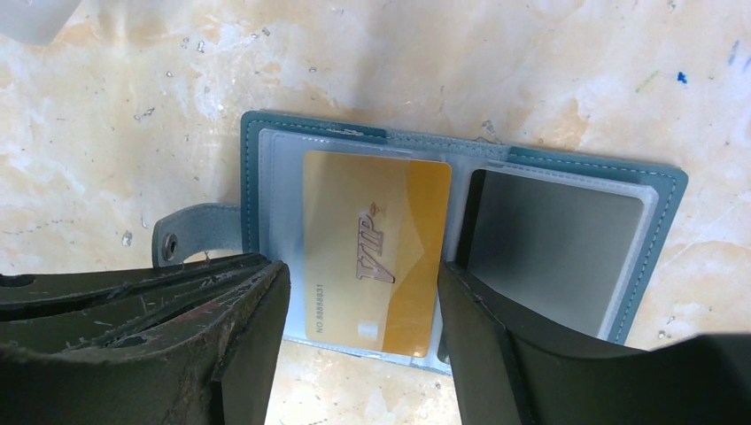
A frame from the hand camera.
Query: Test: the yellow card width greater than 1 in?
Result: Yes.
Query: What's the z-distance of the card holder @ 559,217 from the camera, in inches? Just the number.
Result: 5.4
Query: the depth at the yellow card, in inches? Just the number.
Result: 5.6
